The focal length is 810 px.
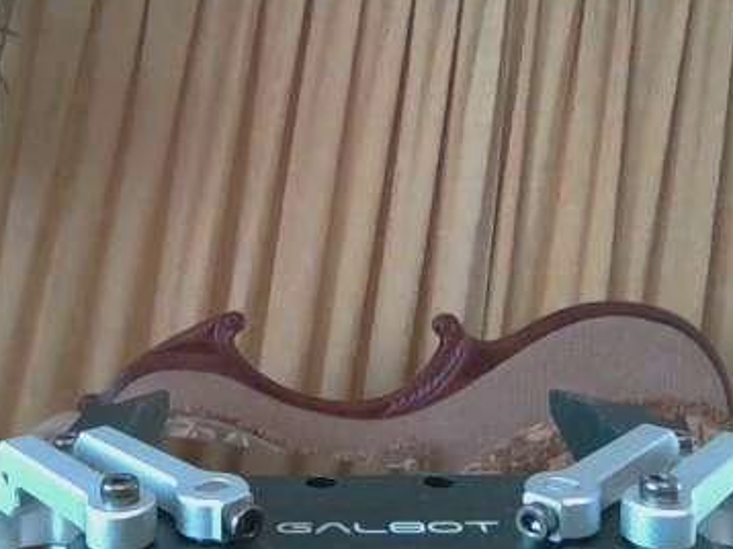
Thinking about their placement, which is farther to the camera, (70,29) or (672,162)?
(672,162)

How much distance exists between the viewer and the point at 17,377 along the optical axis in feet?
8.265

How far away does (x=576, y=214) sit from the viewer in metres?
2.796

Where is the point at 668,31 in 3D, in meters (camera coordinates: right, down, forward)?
(1.059, -0.856, 2.836)

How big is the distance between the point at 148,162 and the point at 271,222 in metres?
0.442

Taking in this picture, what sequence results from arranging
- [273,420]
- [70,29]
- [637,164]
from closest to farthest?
1. [273,420]
2. [70,29]
3. [637,164]

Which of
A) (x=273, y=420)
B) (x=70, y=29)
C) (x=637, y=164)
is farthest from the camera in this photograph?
(x=637, y=164)

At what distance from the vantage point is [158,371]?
2.029 m

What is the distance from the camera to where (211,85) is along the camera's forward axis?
2.583 meters

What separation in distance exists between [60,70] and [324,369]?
1.292 meters

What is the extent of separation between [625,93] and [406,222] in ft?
2.999

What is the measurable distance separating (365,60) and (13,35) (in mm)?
1147

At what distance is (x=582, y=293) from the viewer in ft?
8.979

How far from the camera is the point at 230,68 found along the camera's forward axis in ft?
8.496

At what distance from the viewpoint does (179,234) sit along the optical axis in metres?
2.578

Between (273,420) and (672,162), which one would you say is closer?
(273,420)

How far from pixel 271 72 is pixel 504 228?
935 mm

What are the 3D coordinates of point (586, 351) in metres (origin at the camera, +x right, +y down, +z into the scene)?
(0.570, 0.197, 2.157)

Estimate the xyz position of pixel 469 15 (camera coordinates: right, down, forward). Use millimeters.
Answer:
(346, -875, 2684)

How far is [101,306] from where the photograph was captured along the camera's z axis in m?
2.545

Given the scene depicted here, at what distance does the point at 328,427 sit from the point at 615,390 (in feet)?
2.407

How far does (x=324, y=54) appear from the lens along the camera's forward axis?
8.634 feet
